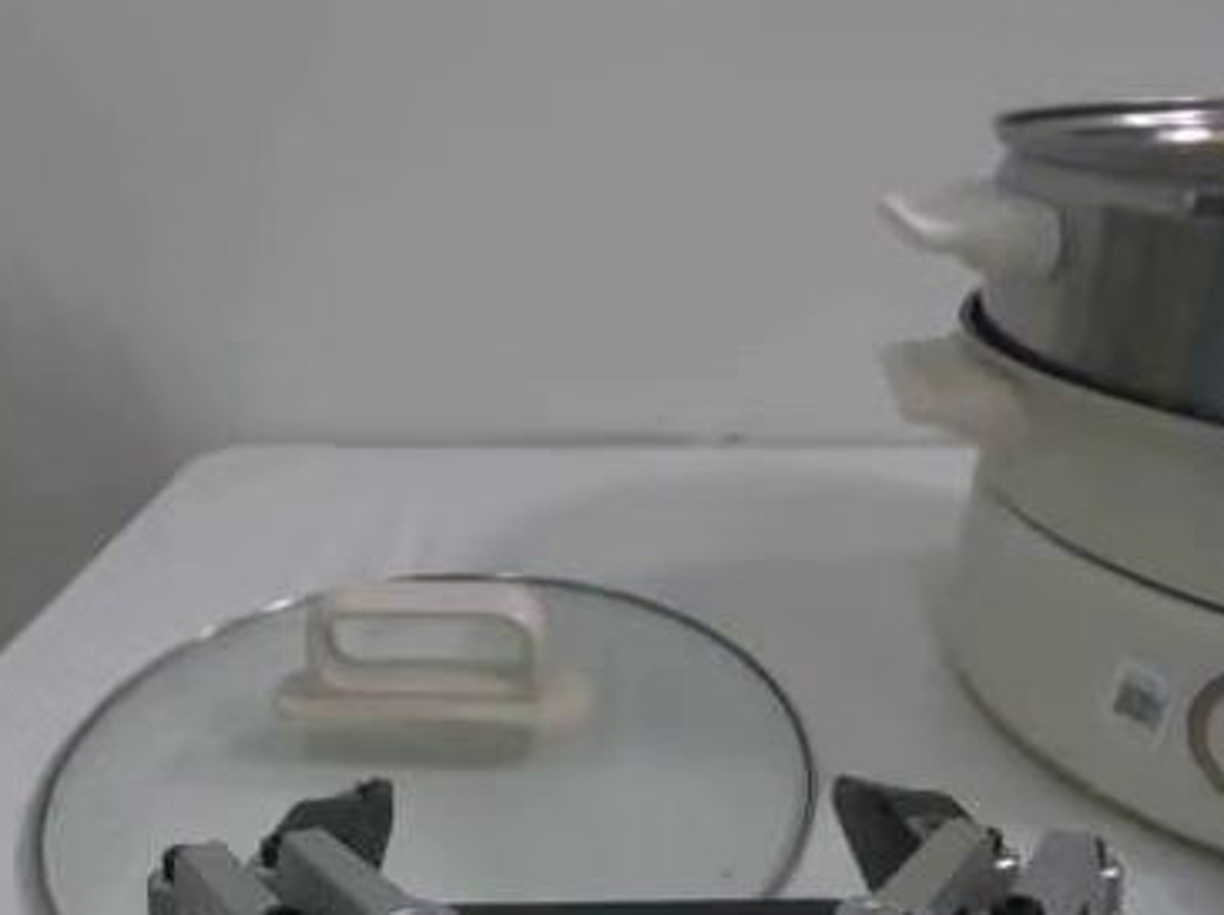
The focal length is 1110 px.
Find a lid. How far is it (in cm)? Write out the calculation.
Pixel: (575, 732)
Edges: (32, 836), (787, 700)
Size in pixels = sqrt((787 - 32)^2 + (836 - 700)^2) = 767 px
True size ≈ 28.6 cm
Depth = focal length * true size / size in pixels = 1110 * 28.6 / 767 = 41.4 cm
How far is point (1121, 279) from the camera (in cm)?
32.3
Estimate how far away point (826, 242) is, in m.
0.675
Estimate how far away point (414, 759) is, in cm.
41.6
